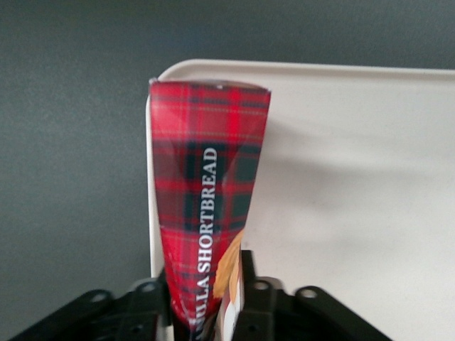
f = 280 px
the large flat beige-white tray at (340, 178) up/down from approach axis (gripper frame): up 4.0 cm
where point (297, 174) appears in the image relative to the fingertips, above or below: above
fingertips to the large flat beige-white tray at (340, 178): 12.0 cm
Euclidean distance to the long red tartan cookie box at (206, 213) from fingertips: 7.6 cm
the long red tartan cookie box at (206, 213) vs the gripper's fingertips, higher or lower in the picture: higher
